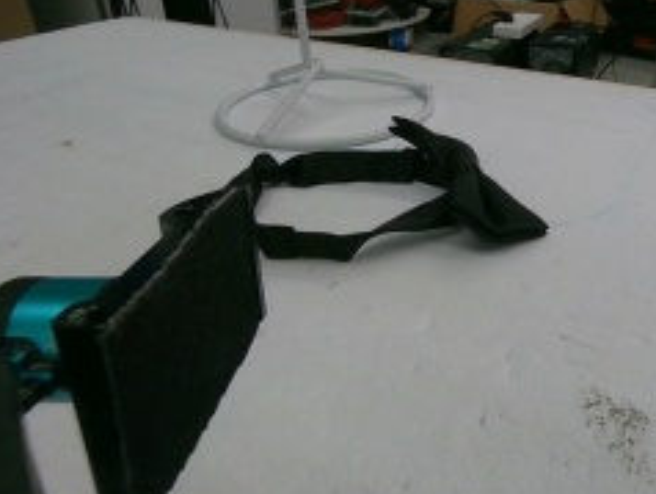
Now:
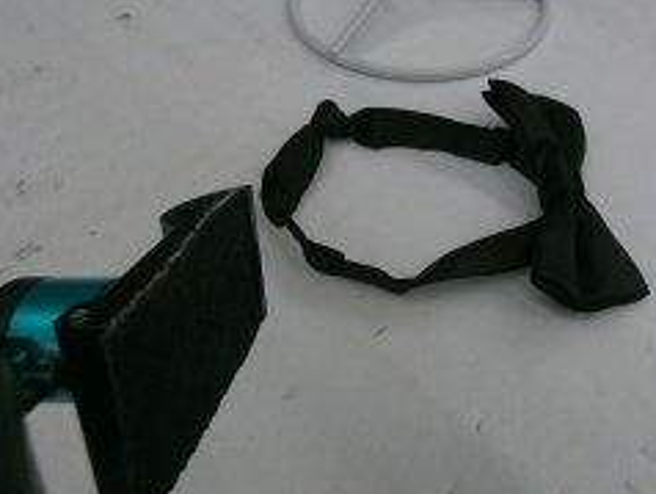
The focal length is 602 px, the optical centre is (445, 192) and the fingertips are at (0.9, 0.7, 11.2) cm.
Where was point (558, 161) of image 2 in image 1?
[457, 155]
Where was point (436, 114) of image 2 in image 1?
[355, 151]
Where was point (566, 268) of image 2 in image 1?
[477, 210]
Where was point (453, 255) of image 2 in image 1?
[388, 222]
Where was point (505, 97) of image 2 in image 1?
[411, 128]
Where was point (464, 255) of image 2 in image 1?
[396, 219]
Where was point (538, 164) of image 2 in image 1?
[441, 162]
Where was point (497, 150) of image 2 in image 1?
[408, 166]
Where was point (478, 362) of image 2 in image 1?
[420, 289]
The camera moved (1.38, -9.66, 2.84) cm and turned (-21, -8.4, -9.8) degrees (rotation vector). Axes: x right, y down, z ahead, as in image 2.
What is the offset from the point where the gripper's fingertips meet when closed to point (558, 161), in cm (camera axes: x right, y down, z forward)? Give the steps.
In image 1: (457, 155)
Lens distortion: small
With the camera's turn undone = (457, 155) rotated by (21, 8.4, 9.8) degrees = (580, -73)
Parallax in y = -73 - 161 = -234 px
Pixels from centre = -73 - 192 = -265 px
Depth = (focal length · move down - pixels from centre · move ahead) / parallax = (602 · (-9.66) - (-265) · 2.84) / (-234) = (-5815.32 - (-752.6)) / (-234) = -5062.72 / (-234) = 21.6 cm
Right of the camera = (x - centre x) · depth / focal length = (558 - 445) · 21.6 / 602 = 4.1 cm
Down from the camera = (y - centre y) · depth / focal length = (161 - 192) · 21.6 / 602 = -1.1 cm
From the fingertips = (right, down, depth) - fingertips = (4.1, -1.1, 21.6) - (0.9, 0.7, 11.2) = (3.2, -1.8, 10.4) cm
Between the fingers? no
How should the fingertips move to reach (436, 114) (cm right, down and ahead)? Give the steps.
In image 1: (355, 151)
Lens distortion: small
With the camera's turn undone = (355, 151) rotated by (21, 8.4, 9.8) degrees = (469, -94)
Parallax in y = -94 - 114 = -208 px
Pixels from centre = -94 - 192 = -286 px
Depth = (focal length · move down - pixels from centre · move ahead) / parallax = (602 · (-9.66) - (-286) · 2.84) / (-208) = (-5815.32 - (-812.24)) / (-208) = -5003.08 / (-208) = 24.1 cm
Right of the camera = (x - centre x) · depth / focal length = (436 - 445) · 24.1 / 602 = -0.4 cm
Down from the camera = (y - centre y) · depth / focal length = (114 - 192) · 24.1 / 602 = -3.1 cm
From the fingertips = (right, down, depth) - fingertips = (-0.4, -3.1, 24.1) - (0.9, 0.7, 11.2) = (-1.3, -3.8, 12.9) cm
Between the fingers? no
